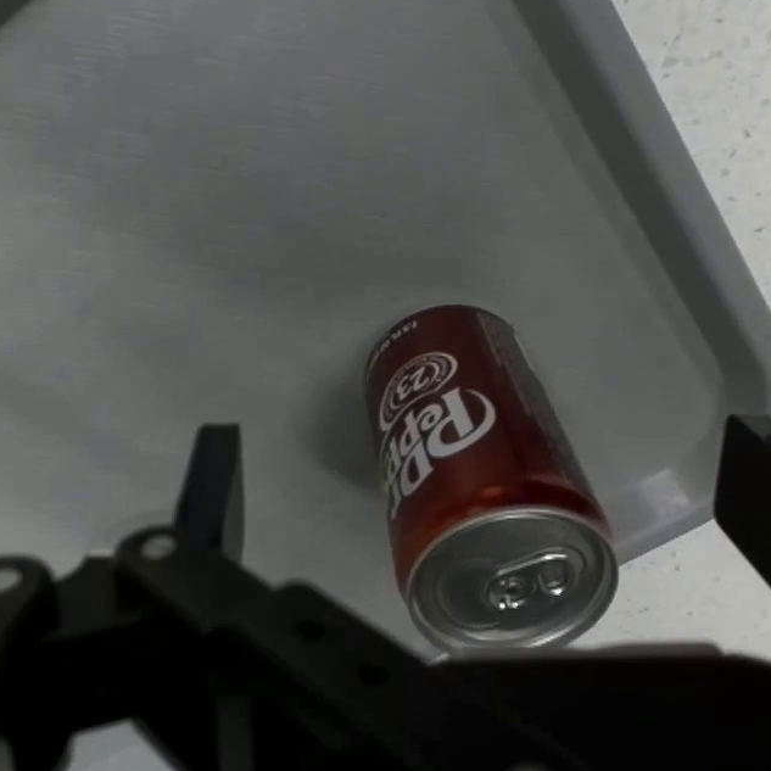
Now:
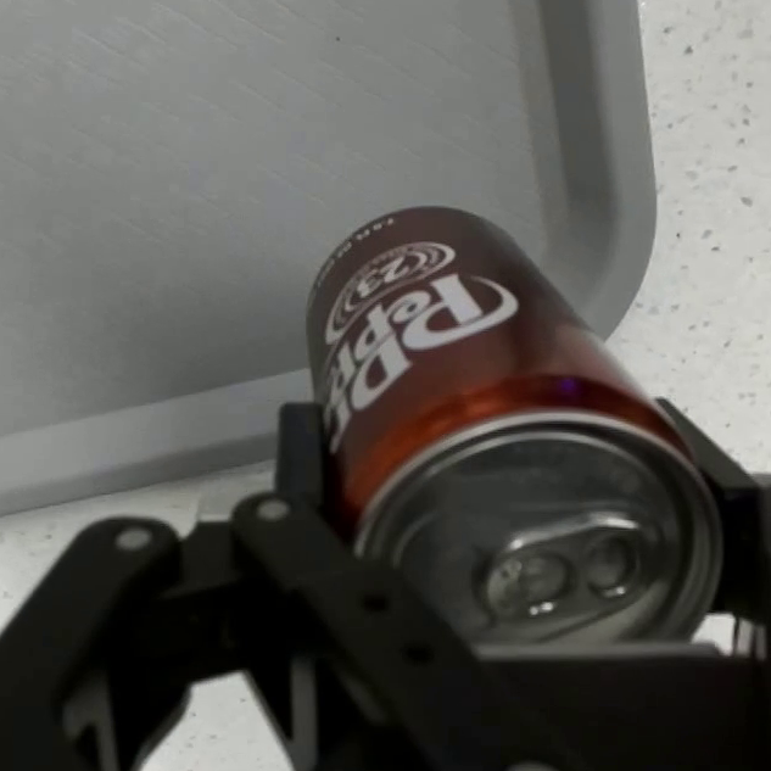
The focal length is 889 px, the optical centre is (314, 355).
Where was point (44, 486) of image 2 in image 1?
hidden
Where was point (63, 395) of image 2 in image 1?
[380, 597]
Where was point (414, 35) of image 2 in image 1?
[568, 303]
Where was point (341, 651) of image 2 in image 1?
on the gripper
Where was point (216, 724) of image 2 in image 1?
hidden
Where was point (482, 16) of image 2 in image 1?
[615, 274]
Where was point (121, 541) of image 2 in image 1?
on the gripper
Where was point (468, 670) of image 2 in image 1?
on the gripper
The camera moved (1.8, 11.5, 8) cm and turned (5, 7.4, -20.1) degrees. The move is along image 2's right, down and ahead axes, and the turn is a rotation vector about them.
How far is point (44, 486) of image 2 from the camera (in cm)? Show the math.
Match in image 1: hidden, so can't triangulate
Depth by eye ≈ 27.6 cm
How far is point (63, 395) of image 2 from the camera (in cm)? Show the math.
Match in image 1: (380, 597)
Lens distortion: small
Corrected for the turn = (380, 597) rotated by (-5, -7.4, 20.1) degrees = (164, 671)
Parallax in y = 671 − 395 = 276 px
Pixels from centre = 671 − 355 = 316 px
Depth = (focal length × move down − pixels from centre × move ahead) ÷ parallax = (889 × 11.5 − 316 × 8) ÷ 276 = (10223.5 − 2528) ÷ 276 = 7695.5 ÷ 276 = 27.9 cm
